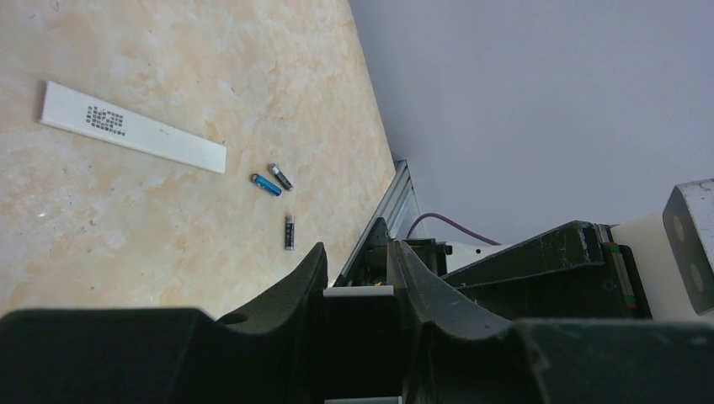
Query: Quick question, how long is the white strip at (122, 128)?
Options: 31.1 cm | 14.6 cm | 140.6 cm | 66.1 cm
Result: 14.6 cm
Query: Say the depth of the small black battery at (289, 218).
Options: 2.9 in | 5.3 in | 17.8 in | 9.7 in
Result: 17.8 in
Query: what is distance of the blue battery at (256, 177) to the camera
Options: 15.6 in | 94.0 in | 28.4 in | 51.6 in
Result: 15.6 in
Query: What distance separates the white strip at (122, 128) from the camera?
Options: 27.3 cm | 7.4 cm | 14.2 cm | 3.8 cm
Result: 27.3 cm
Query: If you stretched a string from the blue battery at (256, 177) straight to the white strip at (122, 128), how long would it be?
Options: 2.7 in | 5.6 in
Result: 5.6 in
